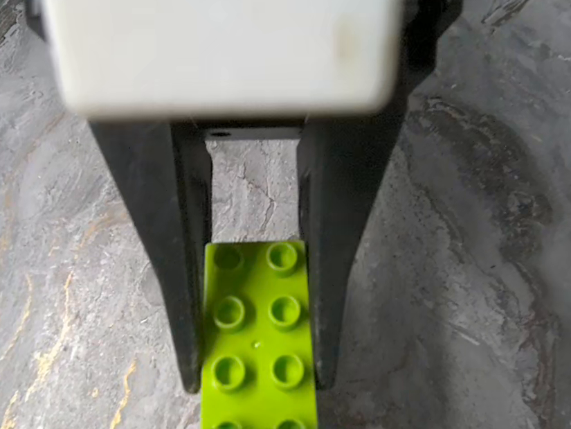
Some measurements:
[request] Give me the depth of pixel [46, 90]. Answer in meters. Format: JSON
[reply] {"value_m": 0.32}
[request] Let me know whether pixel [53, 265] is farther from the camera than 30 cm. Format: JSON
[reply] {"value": false}
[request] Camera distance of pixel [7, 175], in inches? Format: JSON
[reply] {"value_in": 11}
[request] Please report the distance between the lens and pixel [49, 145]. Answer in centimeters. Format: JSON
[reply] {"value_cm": 30}
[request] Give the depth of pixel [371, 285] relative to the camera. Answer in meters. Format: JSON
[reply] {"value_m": 0.25}
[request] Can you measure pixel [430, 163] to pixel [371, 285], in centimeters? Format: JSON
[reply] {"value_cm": 9}
